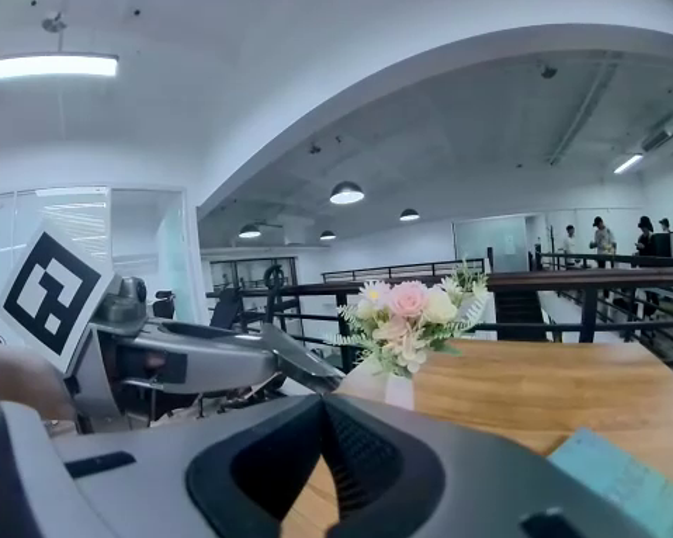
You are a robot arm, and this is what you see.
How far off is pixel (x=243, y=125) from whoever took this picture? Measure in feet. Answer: 5.7ft
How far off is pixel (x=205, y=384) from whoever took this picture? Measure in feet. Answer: 0.3ft
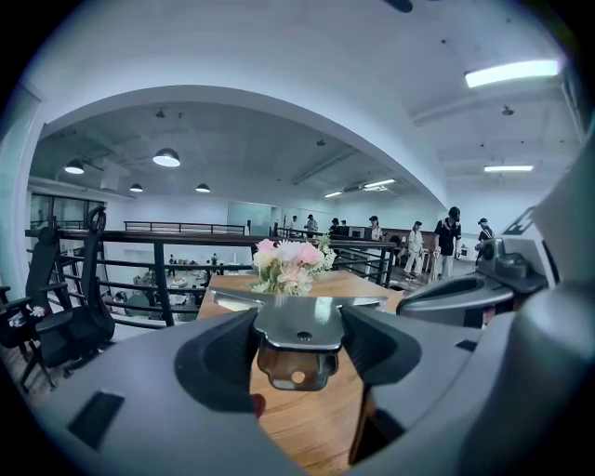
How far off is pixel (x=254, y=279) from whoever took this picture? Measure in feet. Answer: 2.6ft
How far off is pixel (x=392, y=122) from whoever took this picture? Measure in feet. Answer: 5.2ft
